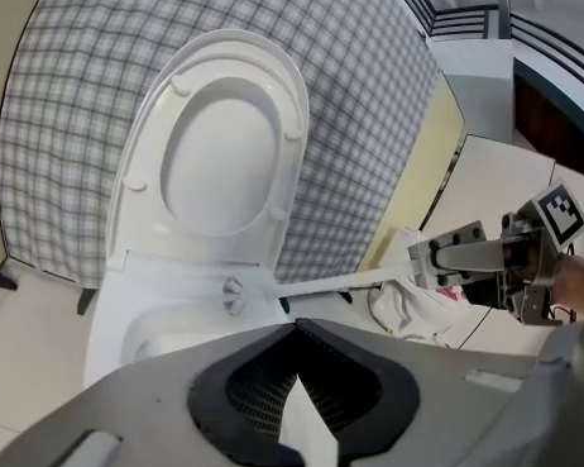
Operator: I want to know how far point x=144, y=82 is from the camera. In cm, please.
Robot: About 36.1 centimetres
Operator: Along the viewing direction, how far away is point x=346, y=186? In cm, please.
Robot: About 87.9 centimetres
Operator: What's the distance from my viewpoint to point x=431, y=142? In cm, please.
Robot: About 109.2 centimetres
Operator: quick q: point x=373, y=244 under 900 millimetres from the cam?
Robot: No
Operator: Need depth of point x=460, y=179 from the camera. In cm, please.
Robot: About 140.6 centimetres
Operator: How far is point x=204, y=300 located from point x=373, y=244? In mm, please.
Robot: About 1159 millimetres
